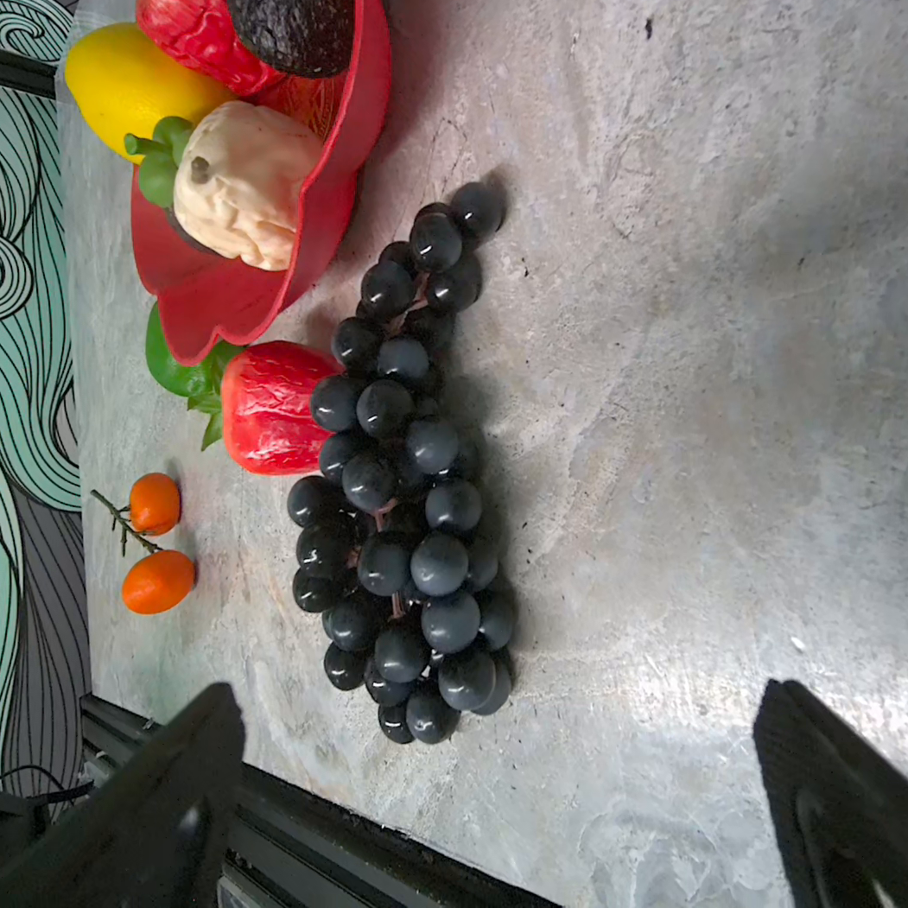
Query: Moving the small orange fruit near x=160, y=581 which way, right or left, would make it less off-centre in the picture?
Result: right
Query: If I crop the image to keep only what lies left of the gripper, will the small orange fruit near x=160, y=581 still be in the crop?
Result: yes
